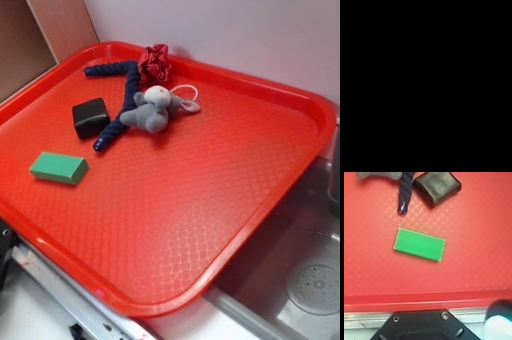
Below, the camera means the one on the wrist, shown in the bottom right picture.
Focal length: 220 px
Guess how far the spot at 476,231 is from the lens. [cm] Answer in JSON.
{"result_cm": 29.7}
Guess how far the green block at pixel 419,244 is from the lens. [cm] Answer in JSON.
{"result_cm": 28.0}
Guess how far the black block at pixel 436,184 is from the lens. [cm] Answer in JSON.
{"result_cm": 27.2}
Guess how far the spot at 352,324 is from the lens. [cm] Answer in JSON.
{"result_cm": 27.8}
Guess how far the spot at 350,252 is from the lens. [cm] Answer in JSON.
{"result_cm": 27.5}
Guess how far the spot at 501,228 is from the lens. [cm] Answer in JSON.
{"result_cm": 30.2}
